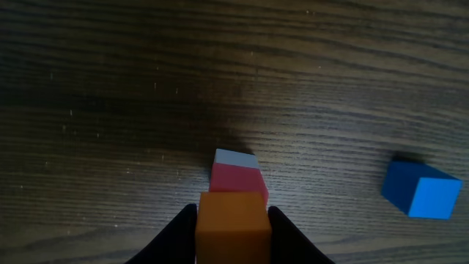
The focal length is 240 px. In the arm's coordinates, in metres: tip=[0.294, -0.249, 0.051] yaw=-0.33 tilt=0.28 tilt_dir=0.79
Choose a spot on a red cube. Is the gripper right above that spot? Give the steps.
Red cube: at (238, 178)
Spot straight below the gripper: (229, 220)
Offset right in the image: about 0.005 m
Offset up in the image: about 0.007 m
Image right, in the arm's axes = (cos(yaw), sin(yaw)) = (cos(-0.33), sin(-0.33)) = (0.946, -0.324)
Image up, in the arm's axes = (-sin(yaw), cos(yaw)) = (0.324, 0.946)
Move = offset right * image right + offset up * image up = 0.005 * (0.946, -0.324) + 0.007 * (0.324, 0.946) = (0.007, 0.005) m
New position = tip + move = (0.294, -0.249) + (0.007, 0.005) = (0.301, -0.244) m
Length of the move = sqrt(0.007^2 + 0.005^2) = 0.009 m
Lined up (within 0.02 m)? 0.009 < 0.02, so yes
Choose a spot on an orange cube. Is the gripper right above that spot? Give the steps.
Orange cube: at (232, 229)
Spot straight below the gripper: (229, 220)
Offset right in the image: about 0.000 m
Offset up in the image: about 0.006 m, after correcting for the viewing angle (in raw pixels, the point is below the landing spot)
Image right, in the arm's axes = (cos(yaw), sin(yaw)) = (cos(-0.33), sin(-0.33)) = (0.946, -0.324)
Image up, in the arm's axes = (-sin(yaw), cos(yaw)) = (0.324, 0.946)
Move = offset right * image right + offset up * image up = 0.000 * (0.946, -0.324) + 0.006 * (0.324, 0.946) = (0.002, 0.006) m
New position = tip + move = (0.294, -0.249) + (0.002, 0.006) = (0.296, -0.243) m
Length of the move = sqrt(0.002^2 + 0.006^2) = 0.006 m
Lined up (within 0.02 m)? 0.006 < 0.02, so yes
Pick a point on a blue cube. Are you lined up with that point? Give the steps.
Blue cube: at (421, 191)
Spot straight below the gripper: (229, 220)
Offset right in the image: about 0.113 m
Offset up in the image: about -0.008 m, after correcting for the viewing angle (in raw pixels, the point is above the landing spot)
Image right, in the arm's axes = (cos(yaw), sin(yaw)) = (cos(-0.33), sin(-0.33)) = (0.946, -0.324)
Image up, in the arm's axes = (-sin(yaw), cos(yaw)) = (0.324, 0.946)
Move = offset right * image right + offset up * image up = 0.113 * (0.946, -0.324) + (-0.008) * (0.324, 0.946) = (0.104, -0.044) m
New position = tip + move = (0.294, -0.249) + (0.104, -0.044) = (0.398, -0.293) m
Length of the move = sqrt(0.104^2 + (-0.044)^2) = 0.113 m
Lined up (within 0.02 m)? 0.113 >= 0.02, so no
